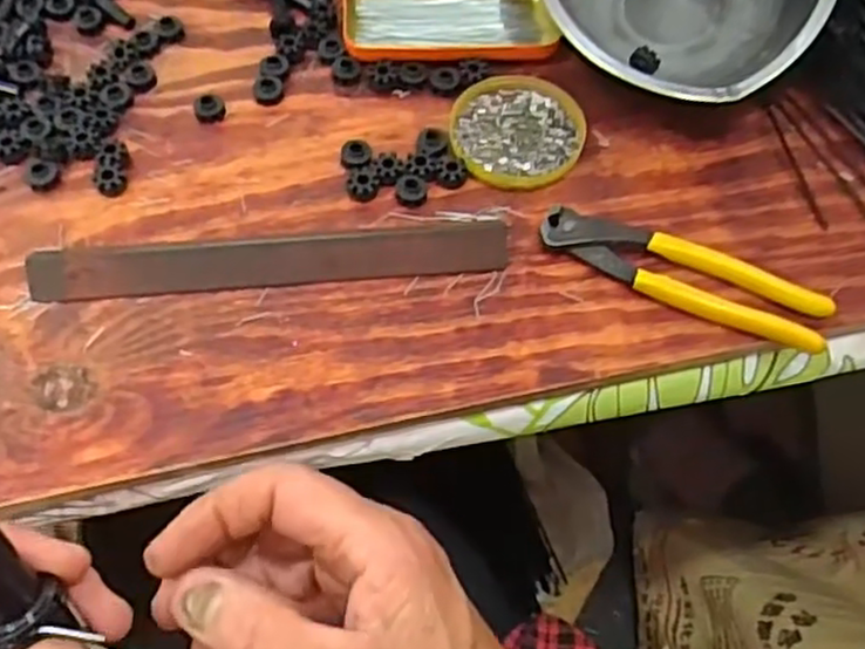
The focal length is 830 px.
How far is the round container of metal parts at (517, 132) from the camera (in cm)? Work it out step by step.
Edge pixels: (449, 132), (587, 132)
Physical size across the view ≈ 8.7 cm
Apparent size = 587 − 449 = 138 px
Distance = focal length × physical size ÷ apparent size = 830 × 8.7 ÷ 138 = 52.3 cm
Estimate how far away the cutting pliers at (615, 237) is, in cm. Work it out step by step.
Edge pixels: (539, 229), (824, 339)
Physical size across the view ≈ 17.2 cm
Apparent size = √((824 − 539)² + (339 − 229)²) = 305 px
Distance = focal length × physical size ÷ apparent size = 830 × 17.2 ÷ 305 = 46.8 cm
